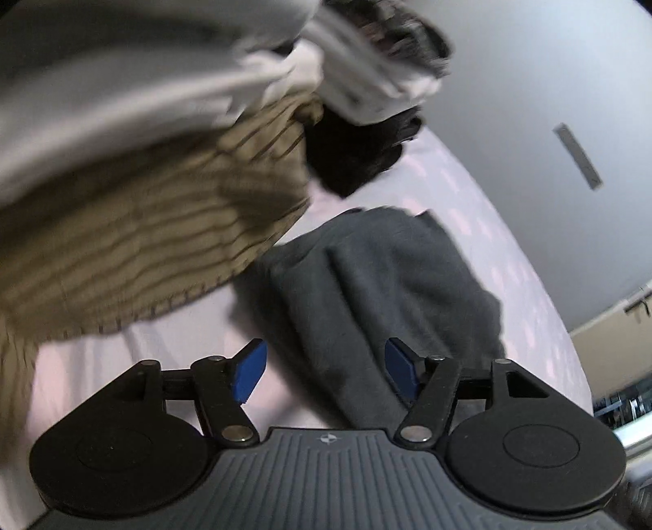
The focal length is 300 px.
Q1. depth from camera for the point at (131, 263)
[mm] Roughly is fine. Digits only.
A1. 128

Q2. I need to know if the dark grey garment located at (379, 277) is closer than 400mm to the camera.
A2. yes

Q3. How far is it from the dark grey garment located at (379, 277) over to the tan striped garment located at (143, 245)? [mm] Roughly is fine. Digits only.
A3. 159

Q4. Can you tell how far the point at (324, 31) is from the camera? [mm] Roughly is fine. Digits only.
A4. 206

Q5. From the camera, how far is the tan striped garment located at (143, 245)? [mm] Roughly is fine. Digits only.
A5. 132

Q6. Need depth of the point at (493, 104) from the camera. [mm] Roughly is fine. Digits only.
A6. 1386

